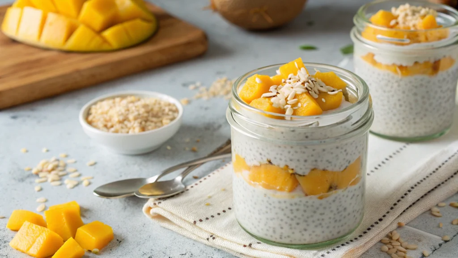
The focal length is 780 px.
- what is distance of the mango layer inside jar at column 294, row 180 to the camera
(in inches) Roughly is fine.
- Looks like 18 in.
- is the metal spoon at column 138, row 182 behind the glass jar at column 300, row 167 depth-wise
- yes
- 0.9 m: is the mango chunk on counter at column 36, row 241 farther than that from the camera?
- no
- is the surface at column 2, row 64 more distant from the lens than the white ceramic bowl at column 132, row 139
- yes
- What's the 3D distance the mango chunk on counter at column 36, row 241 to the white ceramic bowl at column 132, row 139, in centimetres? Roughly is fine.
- About 12 cm.
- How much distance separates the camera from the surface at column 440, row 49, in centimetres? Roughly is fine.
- Around 55 cm.
